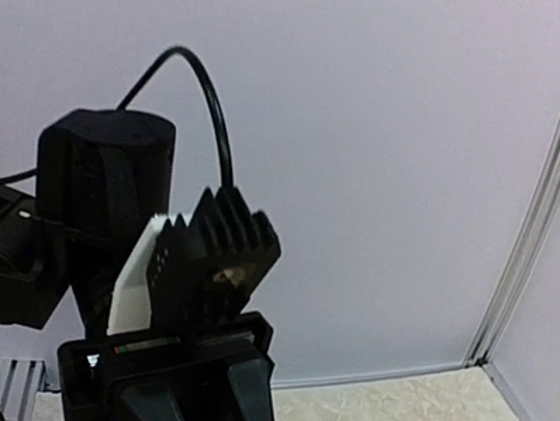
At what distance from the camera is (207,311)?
17.2 cm

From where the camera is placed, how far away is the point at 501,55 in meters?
0.550

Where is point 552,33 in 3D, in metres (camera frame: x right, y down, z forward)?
(0.362, -0.244, 0.546)

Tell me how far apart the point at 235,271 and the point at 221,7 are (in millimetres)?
390

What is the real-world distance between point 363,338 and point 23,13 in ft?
2.100

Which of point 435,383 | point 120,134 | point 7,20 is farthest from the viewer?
point 435,383

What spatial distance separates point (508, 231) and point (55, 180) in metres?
0.656

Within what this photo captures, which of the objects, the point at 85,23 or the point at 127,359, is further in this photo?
the point at 85,23

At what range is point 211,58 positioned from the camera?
0.490 meters

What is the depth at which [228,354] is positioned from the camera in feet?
0.660

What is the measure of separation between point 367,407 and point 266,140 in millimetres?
399

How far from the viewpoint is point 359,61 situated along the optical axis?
0.522 metres

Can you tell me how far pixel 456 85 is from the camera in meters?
0.558

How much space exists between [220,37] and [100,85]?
0.447 feet

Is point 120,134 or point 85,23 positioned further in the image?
point 85,23

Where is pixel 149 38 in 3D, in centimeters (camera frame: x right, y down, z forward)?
(-13.6, -17.9, 46.7)

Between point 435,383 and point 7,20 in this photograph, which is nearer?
point 7,20

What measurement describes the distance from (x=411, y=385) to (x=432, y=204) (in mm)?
285

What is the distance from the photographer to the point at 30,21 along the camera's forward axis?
1.403 ft

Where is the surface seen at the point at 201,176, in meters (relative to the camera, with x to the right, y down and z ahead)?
(-0.090, -0.039, 0.548)

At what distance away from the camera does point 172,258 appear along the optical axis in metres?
0.148

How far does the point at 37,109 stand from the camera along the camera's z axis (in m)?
0.472

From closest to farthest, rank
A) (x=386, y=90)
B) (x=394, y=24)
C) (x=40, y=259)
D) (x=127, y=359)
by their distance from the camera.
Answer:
(x=127, y=359) → (x=40, y=259) → (x=394, y=24) → (x=386, y=90)
